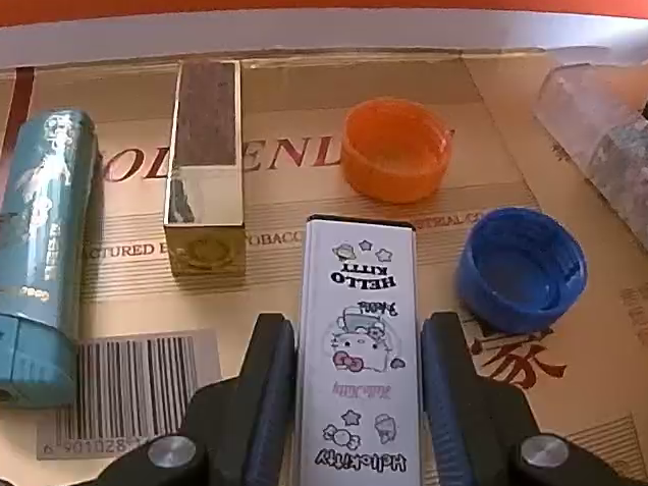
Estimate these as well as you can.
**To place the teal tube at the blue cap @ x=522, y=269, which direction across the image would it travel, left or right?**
Right

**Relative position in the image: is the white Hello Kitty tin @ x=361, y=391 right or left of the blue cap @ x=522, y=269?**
Left

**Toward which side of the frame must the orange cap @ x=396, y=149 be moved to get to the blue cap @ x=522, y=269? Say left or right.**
Right

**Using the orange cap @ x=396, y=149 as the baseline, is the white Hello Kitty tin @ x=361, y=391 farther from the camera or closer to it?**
Closer

